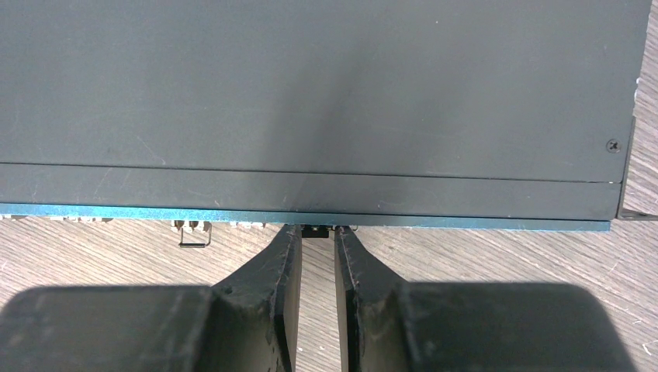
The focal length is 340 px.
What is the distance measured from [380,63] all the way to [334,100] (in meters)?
0.021

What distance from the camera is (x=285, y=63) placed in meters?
0.122

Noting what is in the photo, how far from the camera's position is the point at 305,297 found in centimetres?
18.2

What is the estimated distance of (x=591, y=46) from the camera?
12.3 cm

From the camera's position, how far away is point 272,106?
0.409 feet

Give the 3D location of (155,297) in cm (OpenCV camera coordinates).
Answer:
(-1.7, 1.1, 3.3)

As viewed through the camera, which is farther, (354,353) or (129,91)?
(129,91)

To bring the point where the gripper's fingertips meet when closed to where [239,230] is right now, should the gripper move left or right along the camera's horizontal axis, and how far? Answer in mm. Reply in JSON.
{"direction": "left", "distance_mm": 42}

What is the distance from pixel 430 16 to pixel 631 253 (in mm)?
172

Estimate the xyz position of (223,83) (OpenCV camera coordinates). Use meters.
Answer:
(-0.037, -0.039, 0.123)

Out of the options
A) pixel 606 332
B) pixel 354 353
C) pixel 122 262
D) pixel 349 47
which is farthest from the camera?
pixel 122 262

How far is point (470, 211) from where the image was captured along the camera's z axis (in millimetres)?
131

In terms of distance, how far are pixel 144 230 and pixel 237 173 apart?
0.083m

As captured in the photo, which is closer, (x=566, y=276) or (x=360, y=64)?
(x=360, y=64)

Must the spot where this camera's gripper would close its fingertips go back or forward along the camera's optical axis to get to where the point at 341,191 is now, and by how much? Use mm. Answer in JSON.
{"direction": "back", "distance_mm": 20}

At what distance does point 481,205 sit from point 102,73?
152mm

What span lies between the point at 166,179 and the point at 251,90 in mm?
47

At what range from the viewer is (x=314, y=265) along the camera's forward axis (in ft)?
0.589

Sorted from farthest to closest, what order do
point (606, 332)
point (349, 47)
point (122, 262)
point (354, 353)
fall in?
point (122, 262), point (349, 47), point (354, 353), point (606, 332)

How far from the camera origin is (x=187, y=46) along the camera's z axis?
0.121 metres

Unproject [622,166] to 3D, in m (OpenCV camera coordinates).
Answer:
(0.116, -0.009, 0.129)

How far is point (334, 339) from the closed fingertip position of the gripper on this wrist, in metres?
0.075

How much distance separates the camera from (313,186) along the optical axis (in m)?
0.129

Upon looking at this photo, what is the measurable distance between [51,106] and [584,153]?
20.4 centimetres

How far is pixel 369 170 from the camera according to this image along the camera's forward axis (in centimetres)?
12.9

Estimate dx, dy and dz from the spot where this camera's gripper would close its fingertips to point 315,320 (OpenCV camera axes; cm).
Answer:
(-0.2, 5.4, 3.5)

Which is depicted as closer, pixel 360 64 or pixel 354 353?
pixel 354 353
